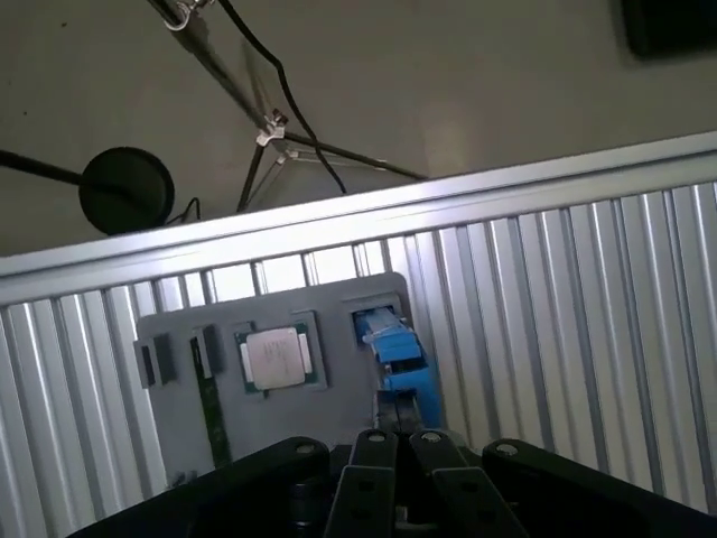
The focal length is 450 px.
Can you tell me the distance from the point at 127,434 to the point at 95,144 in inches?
41.63

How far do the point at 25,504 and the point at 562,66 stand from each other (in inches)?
51.94

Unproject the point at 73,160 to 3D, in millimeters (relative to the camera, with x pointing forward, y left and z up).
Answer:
(1151, 745, 300)

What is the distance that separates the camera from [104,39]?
3.714 ft

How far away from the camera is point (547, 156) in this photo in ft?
3.72

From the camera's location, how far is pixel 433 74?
1.13m

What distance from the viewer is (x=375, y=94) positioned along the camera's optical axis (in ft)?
3.71

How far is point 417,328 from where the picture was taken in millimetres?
333

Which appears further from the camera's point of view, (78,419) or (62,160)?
(62,160)

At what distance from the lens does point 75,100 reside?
1142 mm

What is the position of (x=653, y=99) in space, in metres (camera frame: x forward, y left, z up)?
(1.124, -0.758, 0.451)

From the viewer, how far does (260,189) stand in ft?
3.57

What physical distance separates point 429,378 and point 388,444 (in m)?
0.07

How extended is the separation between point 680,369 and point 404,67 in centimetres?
100.1

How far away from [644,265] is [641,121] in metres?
1.01

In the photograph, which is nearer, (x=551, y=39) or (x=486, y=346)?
(x=486, y=346)

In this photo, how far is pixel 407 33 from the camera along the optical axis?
3.689 feet

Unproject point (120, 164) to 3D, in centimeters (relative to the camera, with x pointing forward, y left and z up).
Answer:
(112.6, 60.6, 28.4)

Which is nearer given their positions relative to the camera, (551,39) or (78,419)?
(78,419)

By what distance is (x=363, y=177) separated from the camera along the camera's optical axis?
110.2 centimetres

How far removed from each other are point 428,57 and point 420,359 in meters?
1.12
